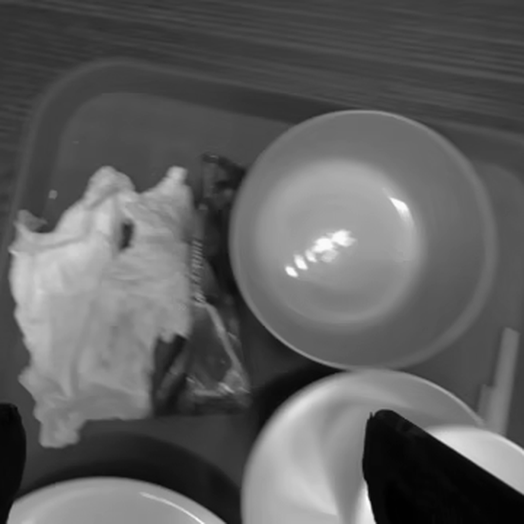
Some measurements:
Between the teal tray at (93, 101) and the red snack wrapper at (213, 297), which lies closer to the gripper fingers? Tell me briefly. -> It would be the red snack wrapper.
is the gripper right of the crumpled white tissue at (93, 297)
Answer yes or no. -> yes
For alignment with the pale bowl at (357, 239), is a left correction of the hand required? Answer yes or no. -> no
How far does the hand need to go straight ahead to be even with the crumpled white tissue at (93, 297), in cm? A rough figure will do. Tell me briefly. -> The crumpled white tissue at (93, 297) is 13 cm ahead.
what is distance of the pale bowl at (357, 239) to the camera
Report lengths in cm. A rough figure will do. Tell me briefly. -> Depth: 26 cm.
